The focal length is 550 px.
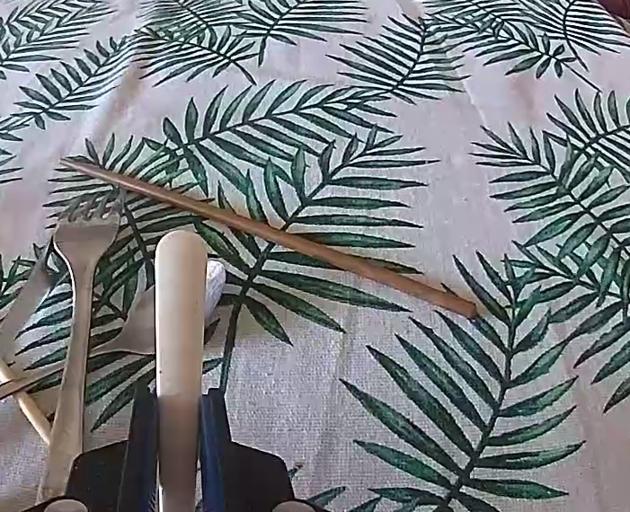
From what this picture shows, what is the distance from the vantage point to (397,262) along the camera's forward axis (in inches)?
8.31

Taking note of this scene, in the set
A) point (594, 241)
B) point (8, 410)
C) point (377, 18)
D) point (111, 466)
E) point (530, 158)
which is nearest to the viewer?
point (111, 466)

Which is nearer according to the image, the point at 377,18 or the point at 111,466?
the point at 111,466

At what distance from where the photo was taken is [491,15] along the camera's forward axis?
352 millimetres

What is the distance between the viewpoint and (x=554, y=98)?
11.22 inches

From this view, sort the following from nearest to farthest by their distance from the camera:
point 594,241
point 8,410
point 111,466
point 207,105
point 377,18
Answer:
1. point 111,466
2. point 8,410
3. point 594,241
4. point 207,105
5. point 377,18

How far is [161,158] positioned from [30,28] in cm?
25.7

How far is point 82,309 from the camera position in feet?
0.65

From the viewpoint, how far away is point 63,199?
0.24 metres

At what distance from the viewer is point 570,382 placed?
0.17 metres

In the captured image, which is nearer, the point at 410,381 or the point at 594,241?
the point at 410,381

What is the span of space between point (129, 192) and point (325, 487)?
159mm

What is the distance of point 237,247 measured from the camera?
0.22 meters

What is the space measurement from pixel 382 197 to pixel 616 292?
10.7 centimetres

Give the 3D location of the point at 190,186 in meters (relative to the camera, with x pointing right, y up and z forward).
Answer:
(-0.055, 0.031, 0.243)

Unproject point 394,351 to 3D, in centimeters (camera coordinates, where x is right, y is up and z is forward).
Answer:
(2.8, -3.2, 18.6)

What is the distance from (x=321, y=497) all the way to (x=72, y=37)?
0.37 meters

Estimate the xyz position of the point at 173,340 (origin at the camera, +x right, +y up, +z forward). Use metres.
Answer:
(-0.033, -0.020, 0.127)

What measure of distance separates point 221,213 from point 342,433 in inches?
4.12

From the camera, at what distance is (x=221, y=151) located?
0.26m

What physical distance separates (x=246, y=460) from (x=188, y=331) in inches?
1.69

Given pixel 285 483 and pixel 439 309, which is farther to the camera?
pixel 439 309

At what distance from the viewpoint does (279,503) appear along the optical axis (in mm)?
84
